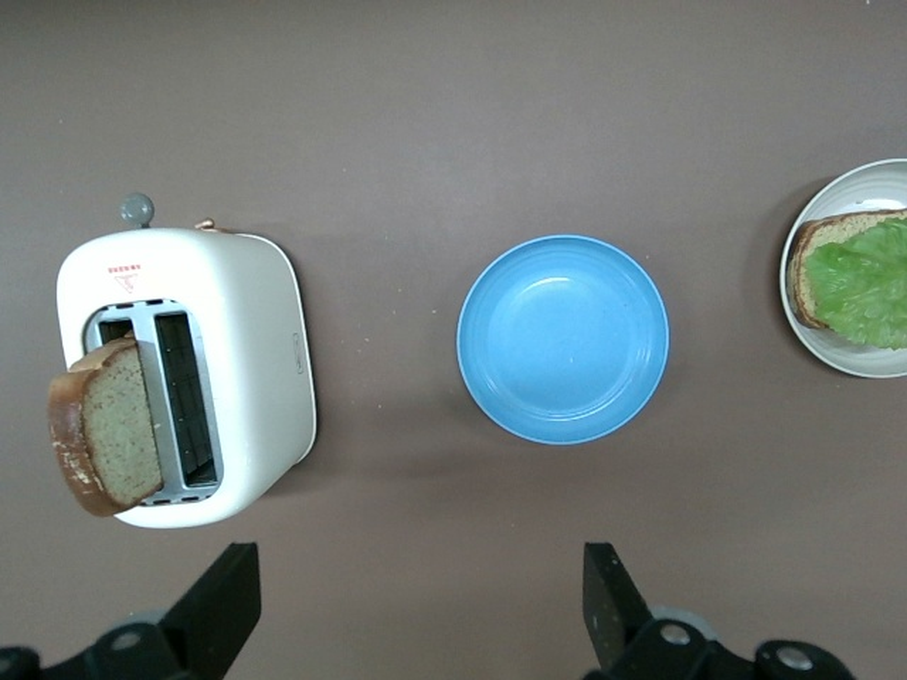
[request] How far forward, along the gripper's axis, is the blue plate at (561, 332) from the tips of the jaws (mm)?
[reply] 375 millimeters.
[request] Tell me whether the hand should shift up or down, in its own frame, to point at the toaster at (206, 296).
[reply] Up.
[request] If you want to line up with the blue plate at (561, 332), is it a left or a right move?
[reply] Right.
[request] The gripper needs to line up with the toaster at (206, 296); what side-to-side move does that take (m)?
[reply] 0.168 meters to the left.
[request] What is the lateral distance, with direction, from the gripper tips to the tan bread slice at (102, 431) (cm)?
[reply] 21.4 centimeters to the left.
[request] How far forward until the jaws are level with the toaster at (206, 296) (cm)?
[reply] 22.9 centimeters.
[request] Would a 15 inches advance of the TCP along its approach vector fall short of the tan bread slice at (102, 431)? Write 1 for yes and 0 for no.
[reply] 0
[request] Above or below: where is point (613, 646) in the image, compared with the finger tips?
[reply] Below.
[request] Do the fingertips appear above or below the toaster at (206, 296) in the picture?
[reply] Below.
